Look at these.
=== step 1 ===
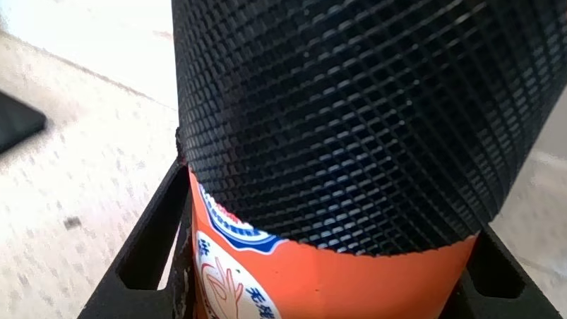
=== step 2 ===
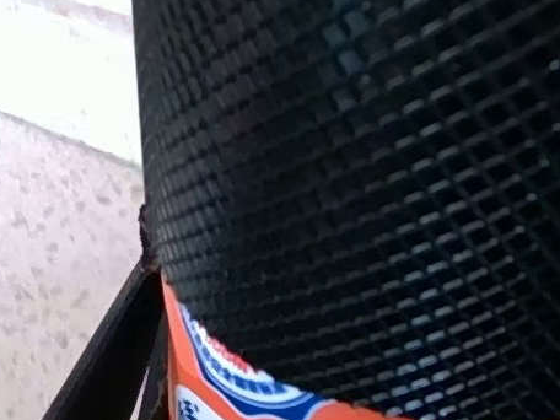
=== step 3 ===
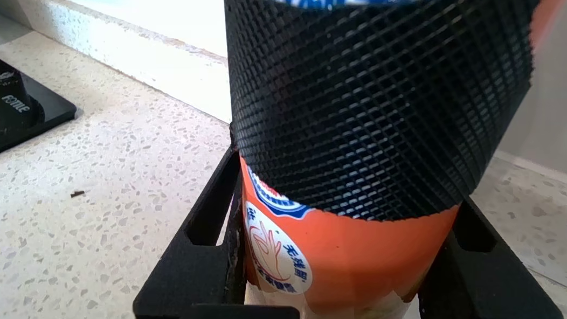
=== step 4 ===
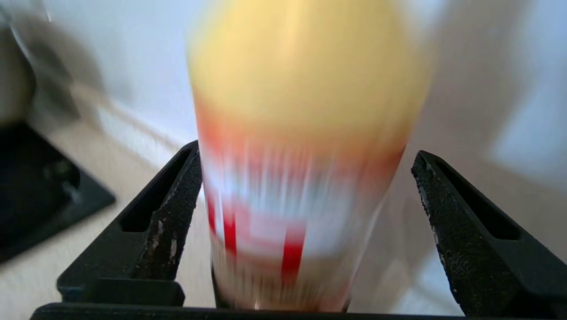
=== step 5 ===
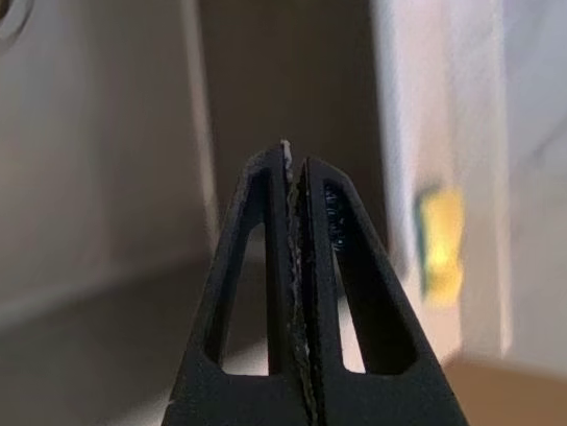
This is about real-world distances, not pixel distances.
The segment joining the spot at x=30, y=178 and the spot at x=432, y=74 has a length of thirty-eight centimetres.
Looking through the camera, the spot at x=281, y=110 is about sixty-two centimetres away.
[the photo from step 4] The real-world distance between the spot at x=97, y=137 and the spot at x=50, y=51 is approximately fifteen centimetres.
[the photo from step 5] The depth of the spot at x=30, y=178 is fifty-two centimetres.
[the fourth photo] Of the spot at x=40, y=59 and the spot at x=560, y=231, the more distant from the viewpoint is the spot at x=40, y=59.
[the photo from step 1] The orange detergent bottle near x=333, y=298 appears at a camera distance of seven centimetres.
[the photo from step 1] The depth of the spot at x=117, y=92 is thirty centimetres.
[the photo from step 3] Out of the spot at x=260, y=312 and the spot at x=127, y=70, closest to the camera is the spot at x=260, y=312.
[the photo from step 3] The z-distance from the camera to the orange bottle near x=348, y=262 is seven centimetres.
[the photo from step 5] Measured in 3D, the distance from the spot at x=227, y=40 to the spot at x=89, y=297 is twenty-seven centimetres.
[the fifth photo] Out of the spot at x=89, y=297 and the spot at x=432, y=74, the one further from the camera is the spot at x=432, y=74.
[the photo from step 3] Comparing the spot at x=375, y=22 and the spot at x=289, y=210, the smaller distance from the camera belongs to the spot at x=375, y=22.
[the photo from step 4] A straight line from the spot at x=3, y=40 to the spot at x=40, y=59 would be twelve centimetres long.
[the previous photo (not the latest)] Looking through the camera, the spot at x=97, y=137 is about thirty-eight centimetres away.
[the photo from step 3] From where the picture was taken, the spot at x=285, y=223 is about seven centimetres away.
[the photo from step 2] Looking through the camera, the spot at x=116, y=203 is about twenty-five centimetres away.
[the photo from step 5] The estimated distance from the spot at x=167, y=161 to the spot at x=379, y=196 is twenty-one centimetres.
